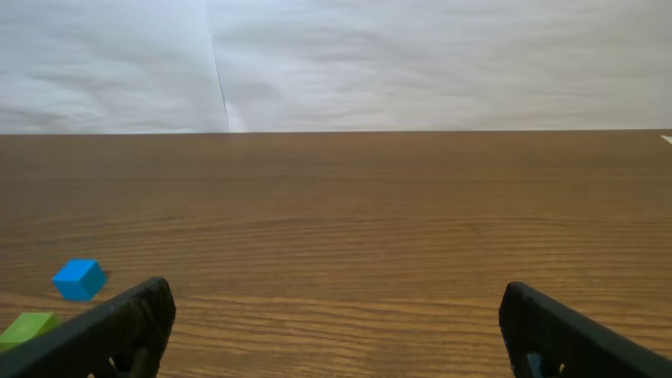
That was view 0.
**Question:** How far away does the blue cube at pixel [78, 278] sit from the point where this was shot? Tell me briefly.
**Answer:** Somewhere near 30.9 centimeters.

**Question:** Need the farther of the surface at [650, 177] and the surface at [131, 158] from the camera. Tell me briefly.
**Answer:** The surface at [131, 158] is further away.

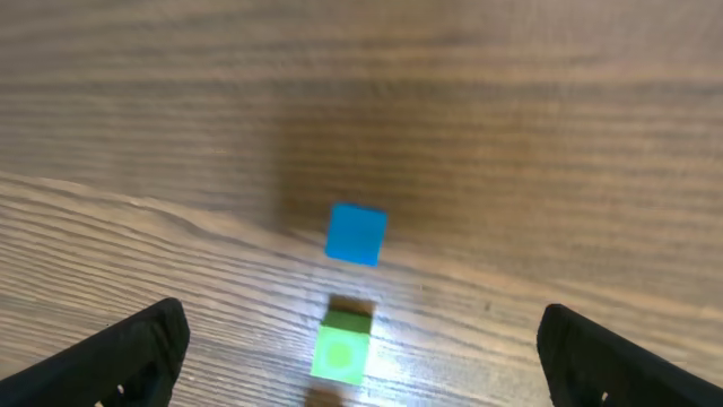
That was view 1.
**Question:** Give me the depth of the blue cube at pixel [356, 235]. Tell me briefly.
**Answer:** About 18.5 centimeters from the camera.

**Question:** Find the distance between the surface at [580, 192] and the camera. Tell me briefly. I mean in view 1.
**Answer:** It's about 20.4 centimeters away.

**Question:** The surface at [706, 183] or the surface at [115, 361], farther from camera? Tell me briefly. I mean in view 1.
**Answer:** The surface at [706, 183] lies farther out.

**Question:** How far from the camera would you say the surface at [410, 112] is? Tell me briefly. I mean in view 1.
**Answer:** The camera is 21.0 centimeters from the surface at [410, 112].

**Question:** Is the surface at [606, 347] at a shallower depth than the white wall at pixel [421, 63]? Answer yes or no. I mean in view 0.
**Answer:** Yes.

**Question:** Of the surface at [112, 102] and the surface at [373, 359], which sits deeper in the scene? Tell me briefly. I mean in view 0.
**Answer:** The surface at [112, 102], it's more distant.

